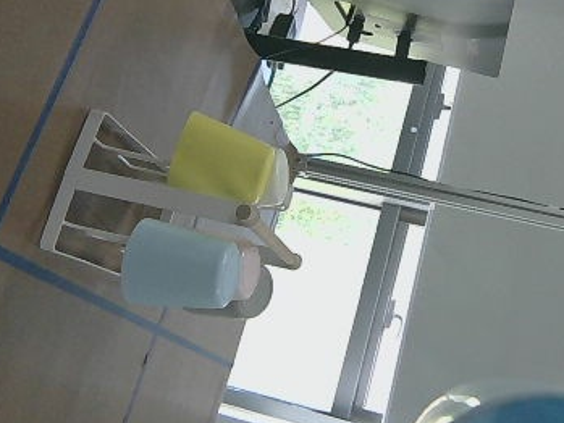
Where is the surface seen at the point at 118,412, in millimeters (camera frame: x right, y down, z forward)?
(-188, 233, 923)

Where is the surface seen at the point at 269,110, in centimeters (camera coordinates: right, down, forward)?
(-2.1, -16.1, 119.8)

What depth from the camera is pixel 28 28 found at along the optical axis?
22.84 inches

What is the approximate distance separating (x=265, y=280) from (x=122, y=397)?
0.849 feet

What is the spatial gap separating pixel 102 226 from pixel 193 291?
0.174 m

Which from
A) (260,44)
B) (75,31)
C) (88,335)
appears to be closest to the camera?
(75,31)

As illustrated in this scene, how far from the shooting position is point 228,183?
68.4 cm

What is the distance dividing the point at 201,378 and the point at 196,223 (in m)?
0.291

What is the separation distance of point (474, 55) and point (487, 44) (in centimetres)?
8.9

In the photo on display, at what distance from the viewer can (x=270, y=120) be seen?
1220mm

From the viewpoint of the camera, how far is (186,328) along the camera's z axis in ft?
3.538

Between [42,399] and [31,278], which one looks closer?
[31,278]

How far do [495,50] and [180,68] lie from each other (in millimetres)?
543

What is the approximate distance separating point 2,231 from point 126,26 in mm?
226

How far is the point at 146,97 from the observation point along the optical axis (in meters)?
0.792

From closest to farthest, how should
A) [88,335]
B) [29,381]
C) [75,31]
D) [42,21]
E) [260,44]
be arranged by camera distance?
[42,21] → [75,31] → [29,381] → [88,335] → [260,44]

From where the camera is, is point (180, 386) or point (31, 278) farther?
point (180, 386)

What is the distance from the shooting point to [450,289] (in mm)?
2552

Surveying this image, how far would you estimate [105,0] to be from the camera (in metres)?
0.671

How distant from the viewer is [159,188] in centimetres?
65.9

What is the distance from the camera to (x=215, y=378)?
1260mm

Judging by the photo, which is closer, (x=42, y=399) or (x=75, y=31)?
(x=75, y=31)

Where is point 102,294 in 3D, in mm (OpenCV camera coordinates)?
(-184, 85, 808)
